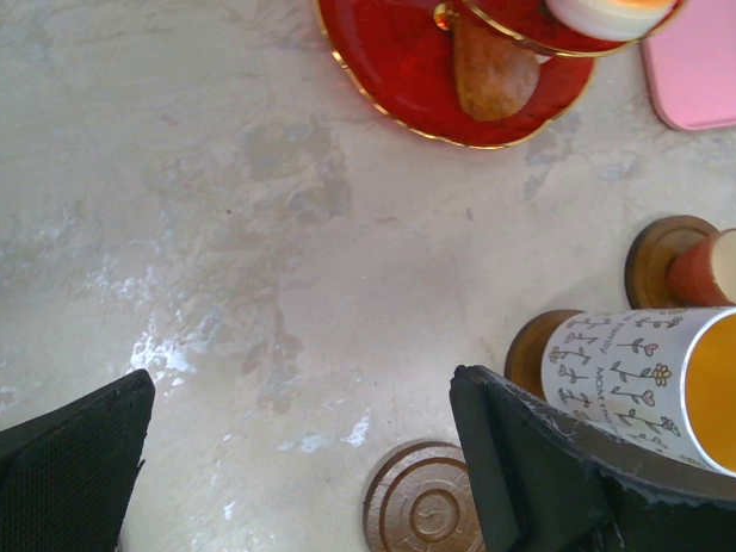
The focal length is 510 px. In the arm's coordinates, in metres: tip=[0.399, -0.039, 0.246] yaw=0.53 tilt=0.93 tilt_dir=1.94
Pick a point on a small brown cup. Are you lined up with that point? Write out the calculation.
Small brown cup: pixel (722, 274)
Going straight down, the gripper lands at: (260, 352)
Offset right in the image: about 0.345 m
Offset up in the image: about 0.059 m
Image right, in the arm's axes = (cos(yaw), sin(yaw)) = (cos(0.53), sin(0.53)) = (0.863, 0.506)
Image up, in the arm's axes = (-sin(yaw), cos(yaw)) = (-0.506, 0.863)
Move = offset right * image right + offset up * image up = 0.345 * (0.863, 0.506) + 0.059 * (-0.506, 0.863) = (0.268, 0.225) m
Target = tip + move = (0.399, -0.039) + (0.268, 0.225) = (0.667, 0.186) m
Distance to move = sqrt(0.268^2 + 0.225^2) = 0.350 m
Lined up (within 0.02 m)? 0.350 >= 0.02, so no
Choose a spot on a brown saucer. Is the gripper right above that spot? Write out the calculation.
Brown saucer: pixel (420, 518)
Going straight down, the gripper lands at: (260, 352)
Offset right in the image: about 0.120 m
Offset up in the image: about -0.125 m
Image right, in the arm's axes = (cos(yaw), sin(yaw)) = (cos(0.53), sin(0.53)) = (0.863, 0.506)
Image up, in the arm's axes = (-sin(yaw), cos(yaw)) = (-0.506, 0.863)
Move = offset right * image right + offset up * image up = 0.120 * (0.863, 0.506) + (-0.125) * (-0.506, 0.863) = (0.167, -0.047) m
Target = tip + move = (0.399, -0.039) + (0.167, -0.047) = (0.566, -0.086) m
Distance to move = sqrt(0.167^2 + (-0.047)^2) = 0.173 m
Lined up (within 0.02 m)? 0.173 >= 0.02, so no
